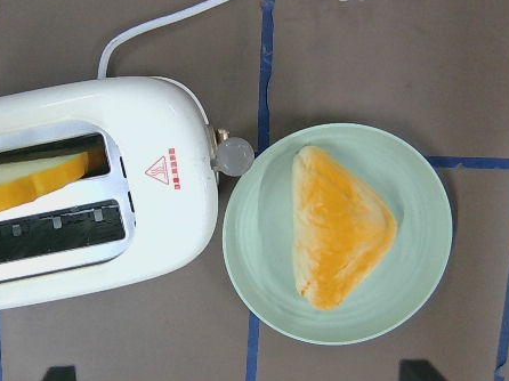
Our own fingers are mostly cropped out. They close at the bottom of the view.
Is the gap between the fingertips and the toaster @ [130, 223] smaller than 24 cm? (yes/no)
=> yes
